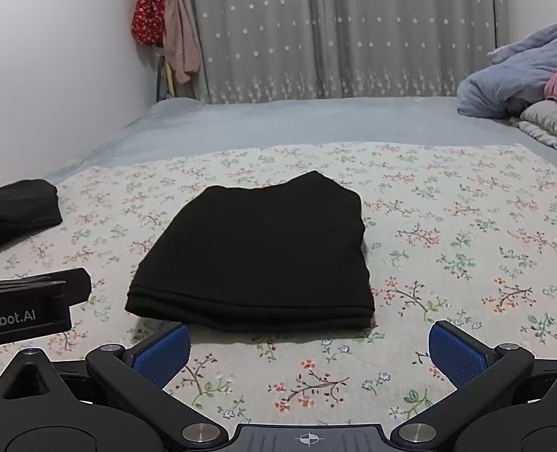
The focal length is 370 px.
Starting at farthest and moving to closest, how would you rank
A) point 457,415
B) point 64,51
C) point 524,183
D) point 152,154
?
point 64,51 → point 152,154 → point 524,183 → point 457,415

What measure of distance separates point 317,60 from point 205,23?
822mm

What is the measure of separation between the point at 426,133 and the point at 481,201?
415 millimetres

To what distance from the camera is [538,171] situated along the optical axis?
1.855 ft

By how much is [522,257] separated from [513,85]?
2.244 ft

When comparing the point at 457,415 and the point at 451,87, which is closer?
the point at 457,415

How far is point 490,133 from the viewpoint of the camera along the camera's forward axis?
2.675 feet

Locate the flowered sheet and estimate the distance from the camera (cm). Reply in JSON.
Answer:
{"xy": [483, 250], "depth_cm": 37.2}

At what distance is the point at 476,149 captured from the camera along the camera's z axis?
696 mm

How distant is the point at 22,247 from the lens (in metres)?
0.53

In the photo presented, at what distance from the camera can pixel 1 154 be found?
126.8 cm

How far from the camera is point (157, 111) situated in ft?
4.78

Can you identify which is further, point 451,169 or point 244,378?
point 451,169

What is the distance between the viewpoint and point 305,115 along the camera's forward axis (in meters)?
1.16

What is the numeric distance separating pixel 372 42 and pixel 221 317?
2218mm

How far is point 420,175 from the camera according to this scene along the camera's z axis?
586 mm

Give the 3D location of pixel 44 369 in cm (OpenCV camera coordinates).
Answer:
(-5.8, 3.4, 7.1)

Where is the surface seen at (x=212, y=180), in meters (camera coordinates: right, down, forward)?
(-0.121, -0.083, 0.659)
